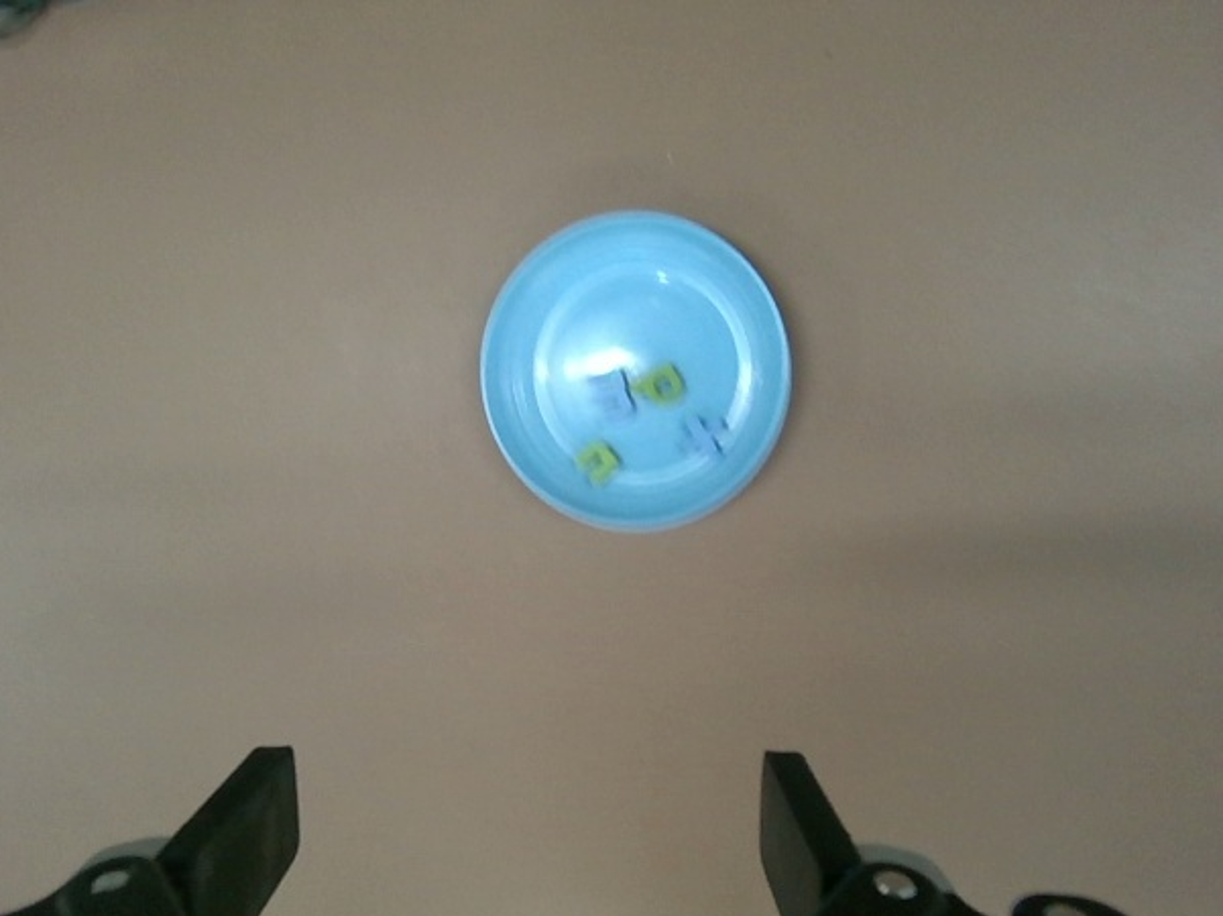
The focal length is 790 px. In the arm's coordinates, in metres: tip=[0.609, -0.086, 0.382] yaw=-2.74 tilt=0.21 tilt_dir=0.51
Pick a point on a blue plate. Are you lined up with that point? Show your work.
Blue plate: at (633, 347)
Spot straight below the gripper: (681, 524)
Error right in the image ≈ -0.029 m
Error up in the image ≈ 0.120 m
Image right, in the arm's axes = (cos(yaw), sin(yaw)) = (cos(-2.74), sin(-2.74)) = (-0.920, -0.391)
Image up, in the arm's axes = (-sin(yaw), cos(yaw)) = (0.391, -0.920)
Move = error right × image right + error up × image up = -0.029 × (-0.920, -0.391) + 0.120 × (0.391, -0.920) = (0.074, -0.099) m
Target = tip + move = (0.609, -0.086) + (0.074, -0.099) = (0.683, -0.185) m
Length of the move = √(0.074² + (-0.099)²) = 0.124 m
Lined up (within 0.02 m)? 0.124 ≥ 0.02, so no
